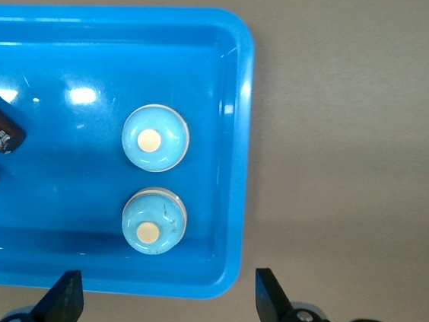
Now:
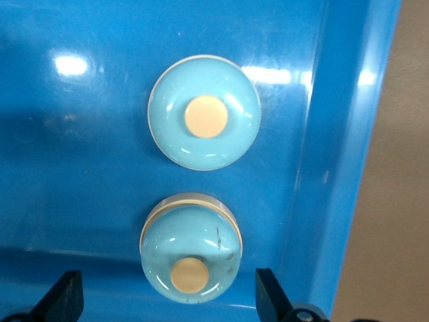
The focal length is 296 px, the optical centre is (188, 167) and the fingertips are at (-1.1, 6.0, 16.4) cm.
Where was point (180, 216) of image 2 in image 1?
[143, 199]
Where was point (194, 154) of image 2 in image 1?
[150, 162]
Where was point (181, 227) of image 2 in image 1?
[143, 205]
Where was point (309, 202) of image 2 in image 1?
[223, 188]
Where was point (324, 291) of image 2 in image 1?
[234, 245]
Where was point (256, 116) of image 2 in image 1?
[183, 136]
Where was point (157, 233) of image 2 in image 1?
[130, 210]
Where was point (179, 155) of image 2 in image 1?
[141, 164]
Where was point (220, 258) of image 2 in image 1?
[166, 222]
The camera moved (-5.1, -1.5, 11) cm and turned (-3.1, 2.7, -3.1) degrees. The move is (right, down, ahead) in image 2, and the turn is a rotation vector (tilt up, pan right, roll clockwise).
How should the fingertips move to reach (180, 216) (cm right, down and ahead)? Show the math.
Match in image 1: (143, 199)
Lens distortion: small
Without the rotation = (143, 199) rotated by (3.1, -2.7, 3.1) degrees = (128, 180)
Disparity in x = 128 - 180 = -52 px
Pixels from centre = 128 - 188 = -60 px
Depth = (focal length × move right - pixels from centre × move ahead) / disparity = (296 × (-5.1) - (-60) × 11) / (-52) = (-1509.6 - (-660)) / (-52) = -849.6 / (-52) = 16.3 cm
Right of the camera = (x - centre x) × depth / focal length = (180 - 188) × 16.3 / 296 = -0.4 cm
Down from the camera = (y - centre y) × depth / focal length = (216 - 167) × 16.3 / 296 = 2.7 cm
From the fingertips = (right, down, depth) - fingertips = (-0.4, 2.7, 16.3) - (-1.1, 6.0, 16.4) = (0.7, -3.3, -0.1) cm
Between the fingers? no
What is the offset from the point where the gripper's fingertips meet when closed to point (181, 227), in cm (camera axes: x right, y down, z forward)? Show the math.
Match in image 1: (143, 205)
Lens distortion: small
Without the rotation = (143, 205) rotated by (3.1, -2.7, 3.1) degrees = (127, 186)
Disparity in x = 127 - 181 = -54 px
Pixels from centre = 127 - 188 = -61 px
Depth = (focal length × move right - pixels from centre × move ahead) / disparity = (296 × (-5.1) - (-61) × 11) / (-54) = (-1509.6 - (-671)) / (-54) = -838.6 / (-54) = 15.5 cm
Right of the camera = (x - centre x) × depth / focal length = (181 - 188) × 15.5 / 296 = -0.4 cm
Down from the camera = (y - centre y) × depth / focal length = (227 - 167) × 15.5 / 296 = 3.1 cm
From the fingertips = (right, down, depth) - fingertips = (-0.4, 3.1, 15.5) - (-1.1, 6.0, 16.4) = (0.7, -2.9, -0.9) cm
Between the fingers? no
